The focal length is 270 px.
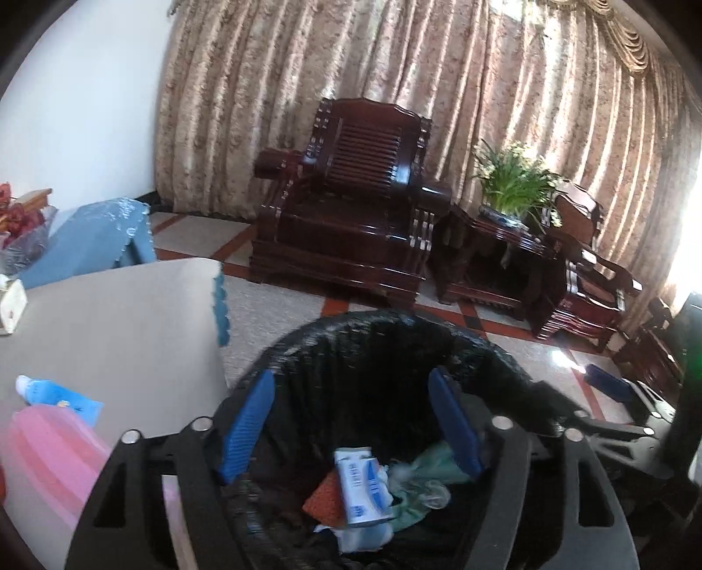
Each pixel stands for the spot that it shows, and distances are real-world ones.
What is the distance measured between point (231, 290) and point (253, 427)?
3.931ft

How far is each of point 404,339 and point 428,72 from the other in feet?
5.939

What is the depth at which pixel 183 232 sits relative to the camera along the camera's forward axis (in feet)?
5.176

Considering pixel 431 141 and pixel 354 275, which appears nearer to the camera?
pixel 354 275

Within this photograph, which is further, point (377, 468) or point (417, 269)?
point (417, 269)

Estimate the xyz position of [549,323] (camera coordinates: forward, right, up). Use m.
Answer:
(1.254, 1.152, -0.145)

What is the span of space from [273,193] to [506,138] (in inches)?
62.14

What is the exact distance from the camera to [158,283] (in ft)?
1.080

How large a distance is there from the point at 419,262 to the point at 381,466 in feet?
2.956

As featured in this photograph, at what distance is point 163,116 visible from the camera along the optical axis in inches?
56.99

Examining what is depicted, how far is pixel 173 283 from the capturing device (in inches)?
13.40

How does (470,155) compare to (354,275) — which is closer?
(354,275)

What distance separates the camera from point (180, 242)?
1466 mm

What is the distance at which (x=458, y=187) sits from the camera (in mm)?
1609

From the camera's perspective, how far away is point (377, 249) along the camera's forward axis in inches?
43.46

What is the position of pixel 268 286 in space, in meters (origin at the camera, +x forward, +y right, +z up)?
(1.251, -0.397, 0.060)

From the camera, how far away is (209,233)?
162.2 cm

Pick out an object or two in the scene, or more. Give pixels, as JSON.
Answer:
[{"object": "blue tube", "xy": [57, 395]}]
